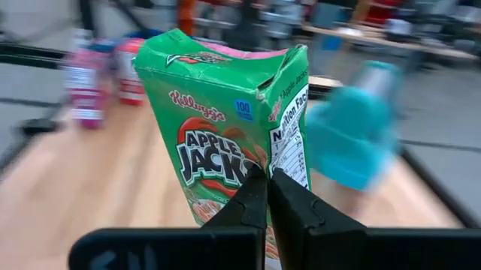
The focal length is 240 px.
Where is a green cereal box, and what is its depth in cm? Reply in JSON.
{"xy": [228, 93], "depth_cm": 9.1}
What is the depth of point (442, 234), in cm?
3.4
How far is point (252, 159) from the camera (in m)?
0.102
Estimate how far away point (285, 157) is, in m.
0.108
